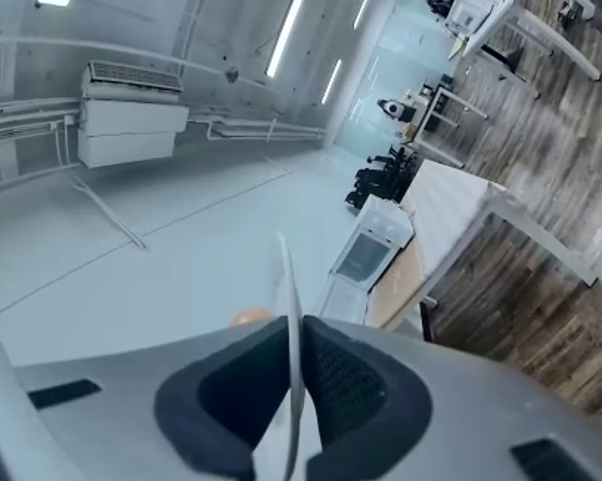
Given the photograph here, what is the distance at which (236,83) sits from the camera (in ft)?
10.061

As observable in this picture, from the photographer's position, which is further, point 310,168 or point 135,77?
point 310,168

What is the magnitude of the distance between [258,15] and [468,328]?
454.8 centimetres

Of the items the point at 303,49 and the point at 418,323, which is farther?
the point at 303,49

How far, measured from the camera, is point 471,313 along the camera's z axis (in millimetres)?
1260

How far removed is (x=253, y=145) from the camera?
3.996 m

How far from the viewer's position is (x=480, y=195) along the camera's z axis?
0.554 meters

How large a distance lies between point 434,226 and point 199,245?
1351mm

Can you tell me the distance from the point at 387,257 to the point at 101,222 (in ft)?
5.794

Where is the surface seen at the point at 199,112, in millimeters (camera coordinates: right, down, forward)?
(-1115, -1370, 2059)

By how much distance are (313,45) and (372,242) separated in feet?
19.013

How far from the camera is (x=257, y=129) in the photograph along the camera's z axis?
9.701ft

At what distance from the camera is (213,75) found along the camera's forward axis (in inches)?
100.14

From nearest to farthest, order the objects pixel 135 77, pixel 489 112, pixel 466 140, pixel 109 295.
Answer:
pixel 109 295, pixel 135 77, pixel 489 112, pixel 466 140

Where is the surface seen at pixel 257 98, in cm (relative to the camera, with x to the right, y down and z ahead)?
(-87.3, -280.8, 382.9)

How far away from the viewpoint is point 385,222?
962 mm

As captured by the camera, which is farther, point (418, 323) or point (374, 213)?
point (418, 323)

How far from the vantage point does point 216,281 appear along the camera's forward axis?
49.37 inches

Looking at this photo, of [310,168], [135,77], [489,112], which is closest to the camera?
[135,77]

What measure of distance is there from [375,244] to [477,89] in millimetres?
3722

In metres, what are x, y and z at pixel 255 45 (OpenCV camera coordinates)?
(-0.751, -3.196, 2.807)

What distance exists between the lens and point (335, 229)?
2.370 m

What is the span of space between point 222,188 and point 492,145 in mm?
2874
